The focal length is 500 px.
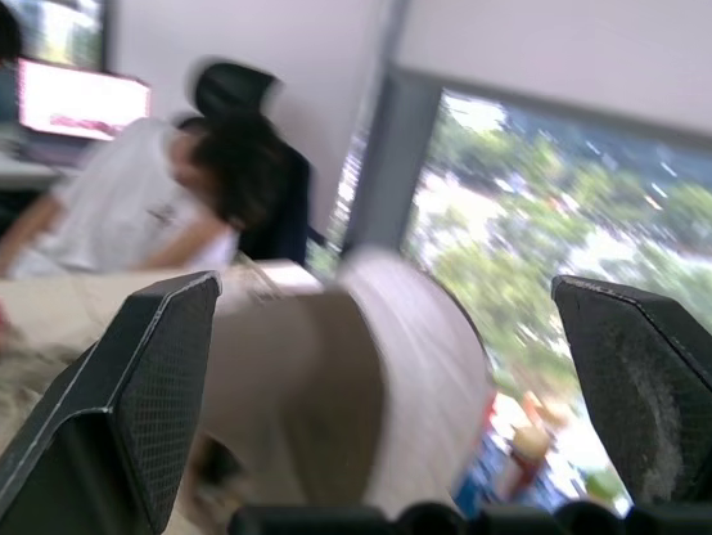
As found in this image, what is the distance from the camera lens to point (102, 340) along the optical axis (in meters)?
0.072

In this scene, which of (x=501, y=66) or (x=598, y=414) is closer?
(x=598, y=414)

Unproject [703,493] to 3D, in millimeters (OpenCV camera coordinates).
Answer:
(45, 29, 65)

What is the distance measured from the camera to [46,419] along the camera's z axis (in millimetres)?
60

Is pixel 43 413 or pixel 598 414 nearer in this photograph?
pixel 43 413

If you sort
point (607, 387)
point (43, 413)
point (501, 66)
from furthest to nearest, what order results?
point (501, 66), point (607, 387), point (43, 413)

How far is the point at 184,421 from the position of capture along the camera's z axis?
83 mm

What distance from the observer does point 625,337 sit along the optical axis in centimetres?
8.1

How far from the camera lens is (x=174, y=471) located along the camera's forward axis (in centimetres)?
7.8

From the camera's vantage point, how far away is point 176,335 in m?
0.081

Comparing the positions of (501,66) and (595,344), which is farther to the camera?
(501,66)

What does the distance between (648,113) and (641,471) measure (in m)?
0.873

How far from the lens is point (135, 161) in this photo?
1.082 meters

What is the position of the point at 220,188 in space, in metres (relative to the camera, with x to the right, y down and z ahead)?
(-0.272, -0.159, 1.002)

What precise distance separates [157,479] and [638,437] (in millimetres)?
73

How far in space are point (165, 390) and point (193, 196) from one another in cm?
99.6

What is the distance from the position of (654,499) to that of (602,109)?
0.894 m

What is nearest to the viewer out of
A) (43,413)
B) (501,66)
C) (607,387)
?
(43,413)

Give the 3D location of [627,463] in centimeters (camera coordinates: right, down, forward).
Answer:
(4.3, 3.1, 7.9)

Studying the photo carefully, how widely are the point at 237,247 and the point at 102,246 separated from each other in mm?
271

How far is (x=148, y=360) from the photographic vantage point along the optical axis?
2.76 inches

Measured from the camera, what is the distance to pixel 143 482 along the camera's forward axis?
6.7 cm

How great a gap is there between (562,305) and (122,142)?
1.210 m
